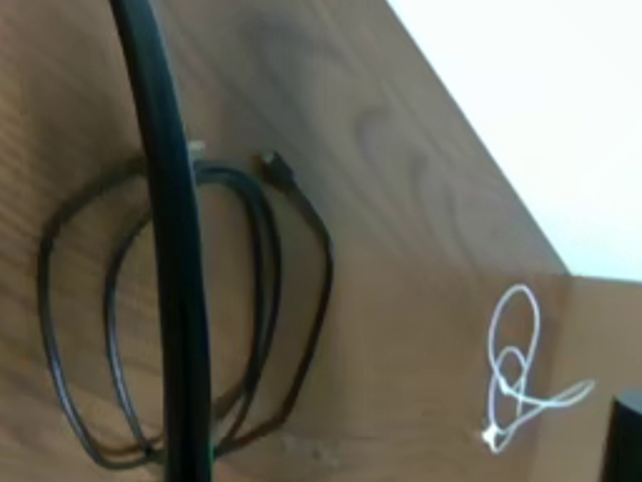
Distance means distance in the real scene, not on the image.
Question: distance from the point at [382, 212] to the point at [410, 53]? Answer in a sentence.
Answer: They're about 120 millimeters apart.

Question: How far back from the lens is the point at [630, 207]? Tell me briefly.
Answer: About 823 millimeters.

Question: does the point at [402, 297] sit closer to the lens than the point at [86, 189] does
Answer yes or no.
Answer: No

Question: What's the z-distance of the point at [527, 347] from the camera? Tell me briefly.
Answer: Maybe 927 millimeters.

